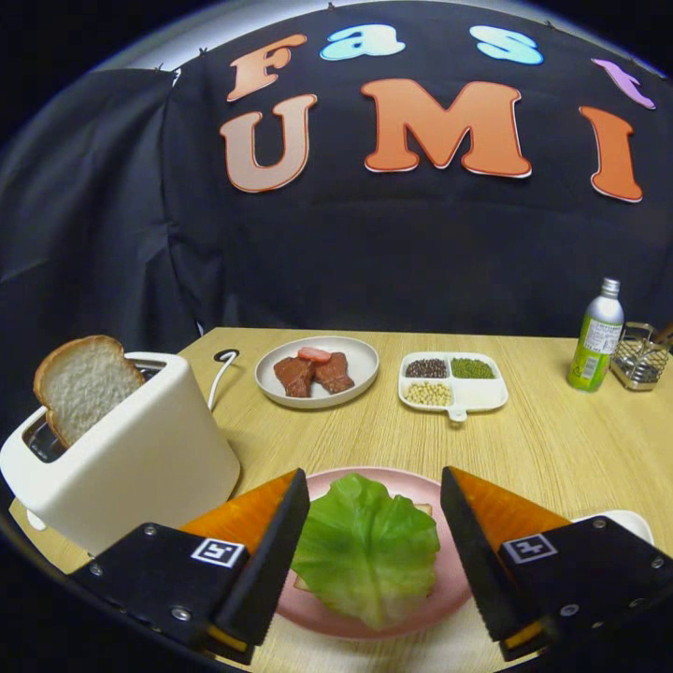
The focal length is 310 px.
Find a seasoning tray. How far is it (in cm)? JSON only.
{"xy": [476, 393], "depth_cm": 43.5}
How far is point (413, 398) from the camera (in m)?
0.43
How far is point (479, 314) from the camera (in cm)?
71.8
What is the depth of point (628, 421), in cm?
33.2
